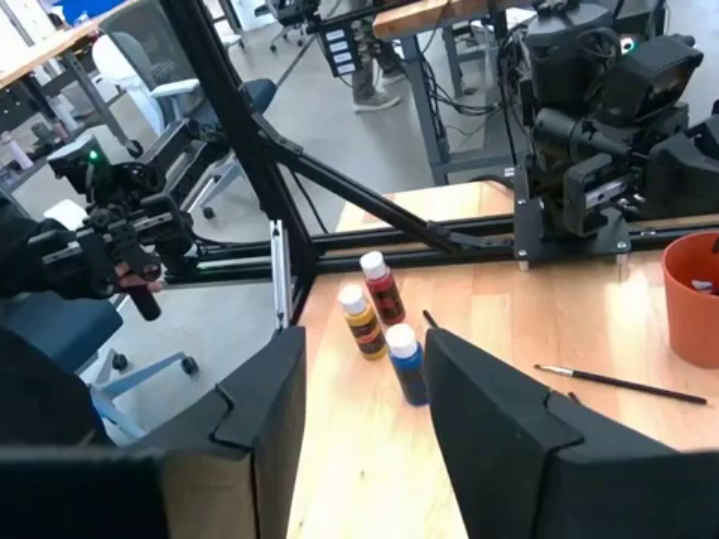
Input: Would a robot that believes the blue paint bottle at <406, 352> is further right than the orange cup in this view be mistaken?
Output: yes
Input: Would tapping the orange cup from the left move it closer to the middle of the image?
Output: no
Input: Looking through the wrist camera, on which side of the gripper would you not find the blue paint bottle at <406, 352>: left or right?
Output: left
